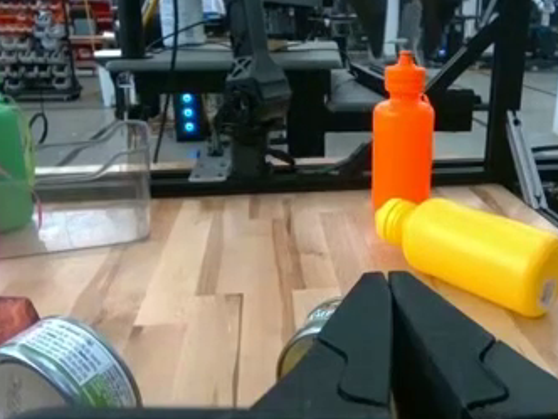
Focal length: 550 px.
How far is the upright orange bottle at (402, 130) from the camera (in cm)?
65.1
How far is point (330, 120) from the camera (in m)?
1.09
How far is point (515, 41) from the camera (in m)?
0.76
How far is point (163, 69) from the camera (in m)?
0.97
